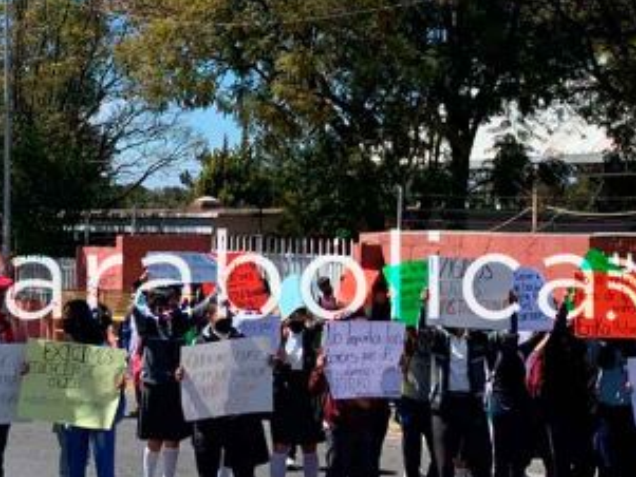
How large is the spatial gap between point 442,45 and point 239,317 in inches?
691

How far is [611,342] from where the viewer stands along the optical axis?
11.6 meters

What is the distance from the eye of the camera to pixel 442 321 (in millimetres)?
10939

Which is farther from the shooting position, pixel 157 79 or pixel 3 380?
pixel 157 79

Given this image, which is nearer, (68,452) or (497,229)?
(68,452)

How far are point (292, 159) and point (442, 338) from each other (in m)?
20.2

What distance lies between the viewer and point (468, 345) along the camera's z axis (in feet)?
35.5

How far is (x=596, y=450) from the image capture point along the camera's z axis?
11.5 metres

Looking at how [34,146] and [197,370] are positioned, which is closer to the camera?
[197,370]

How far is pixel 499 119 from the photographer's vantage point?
34362 mm

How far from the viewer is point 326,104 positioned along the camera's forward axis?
29677 millimetres

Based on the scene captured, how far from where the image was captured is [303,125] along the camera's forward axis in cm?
3021

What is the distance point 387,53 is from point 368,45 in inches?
16.9

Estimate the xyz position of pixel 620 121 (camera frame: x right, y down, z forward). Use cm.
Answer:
(664, -258, 3202)

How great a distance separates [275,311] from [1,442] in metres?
5.75

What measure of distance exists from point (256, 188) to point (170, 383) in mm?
29016

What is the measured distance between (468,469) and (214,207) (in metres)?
32.1

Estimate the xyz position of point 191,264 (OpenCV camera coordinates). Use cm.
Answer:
(-163, 34, 1897)

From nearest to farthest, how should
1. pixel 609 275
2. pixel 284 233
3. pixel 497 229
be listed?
1. pixel 609 275
2. pixel 497 229
3. pixel 284 233

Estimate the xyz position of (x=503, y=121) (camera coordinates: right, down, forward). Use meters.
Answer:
(4.07, -2.57, 31.93)

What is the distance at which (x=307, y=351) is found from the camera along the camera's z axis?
37.9 feet

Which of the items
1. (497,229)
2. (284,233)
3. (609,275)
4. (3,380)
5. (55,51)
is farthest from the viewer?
(55,51)

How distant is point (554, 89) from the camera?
30.8 meters
